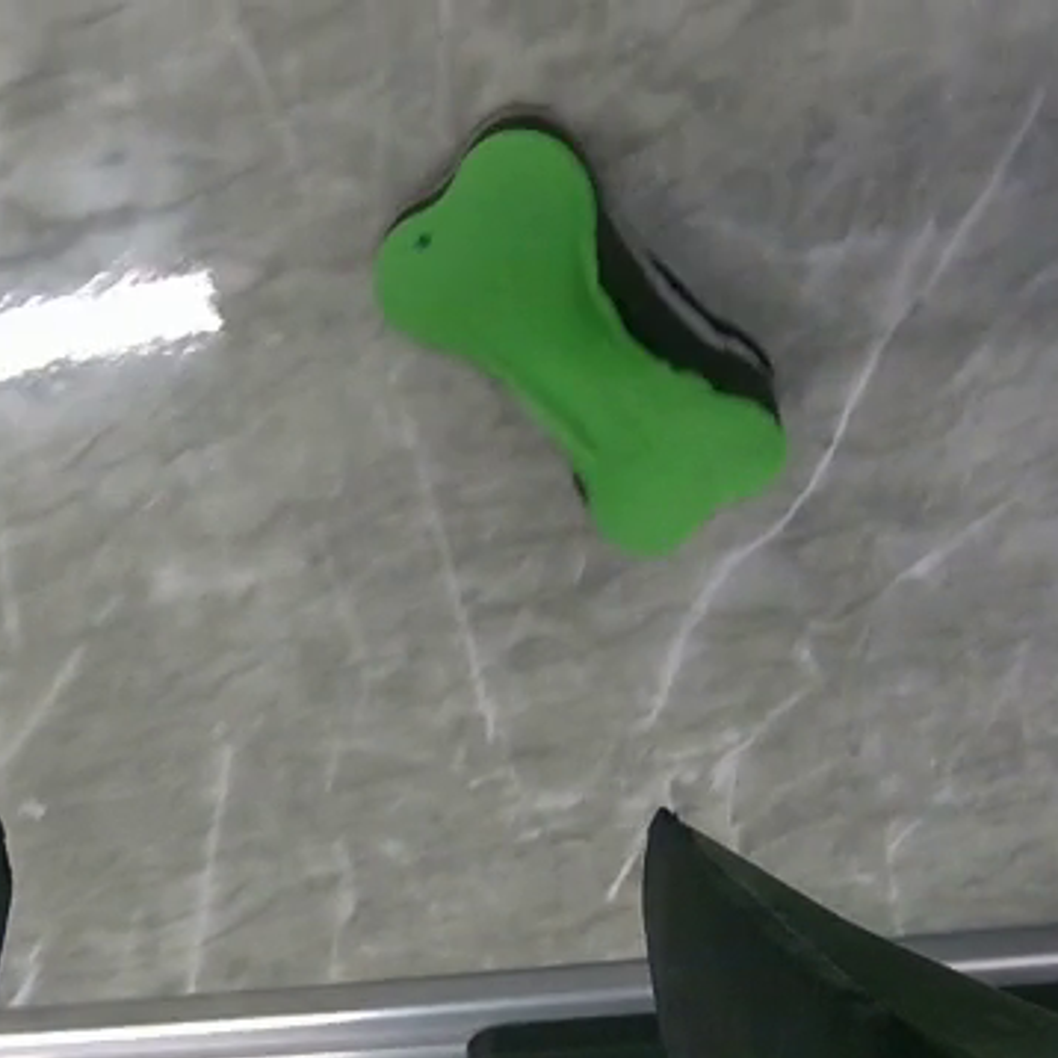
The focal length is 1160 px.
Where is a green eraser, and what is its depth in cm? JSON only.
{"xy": [583, 329], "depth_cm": 18.2}
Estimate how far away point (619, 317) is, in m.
0.182
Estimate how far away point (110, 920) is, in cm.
30.7
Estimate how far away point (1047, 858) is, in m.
0.271
